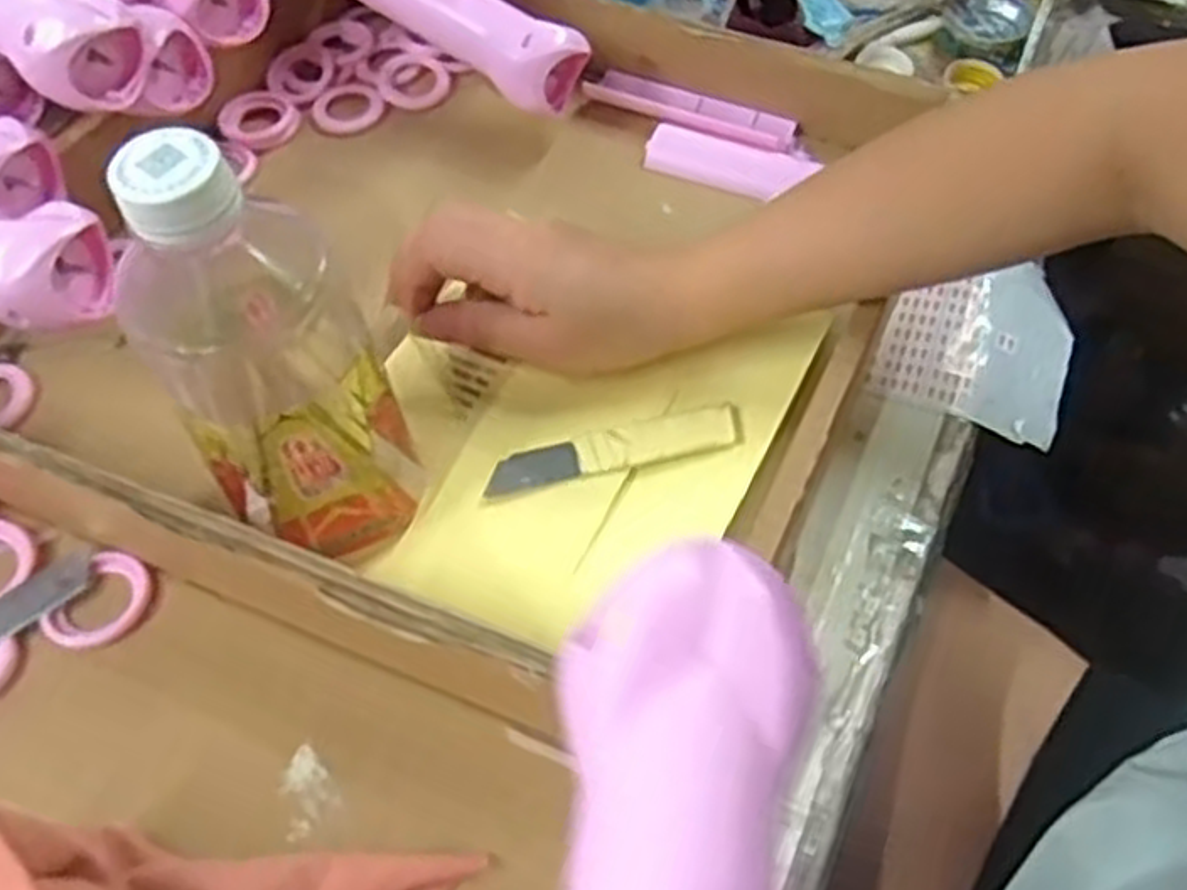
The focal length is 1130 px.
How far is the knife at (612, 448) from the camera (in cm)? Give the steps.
Edge pixels: (484, 483), (743, 427)
Real span across the view ≈ 11.0 cm
Span in the image = √((743 - 484)² + (483 - 427)²) = 265 px
Depth = focal length × real span / span in the image = 1130 × 11.0 / 265 = 46.9 cm
